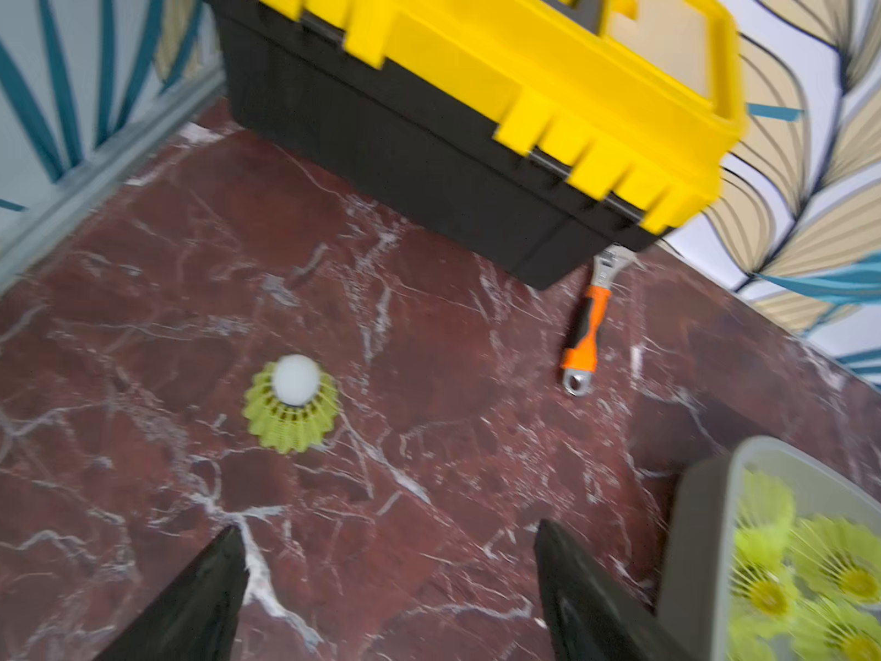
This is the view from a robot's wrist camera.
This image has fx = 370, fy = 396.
1. What's the left-right separation from the fingertips to the orange-handled wrench, in cm? Positive means right.
20.6
